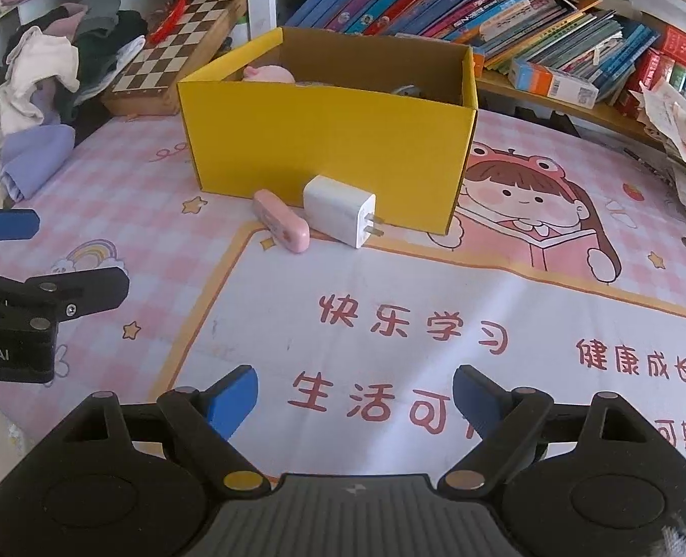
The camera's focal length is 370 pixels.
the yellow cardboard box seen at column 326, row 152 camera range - 28.1 cm
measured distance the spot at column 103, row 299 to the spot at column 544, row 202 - 39.2 cm
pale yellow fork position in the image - pale yellow fork not found
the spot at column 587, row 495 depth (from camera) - 4.5 cm
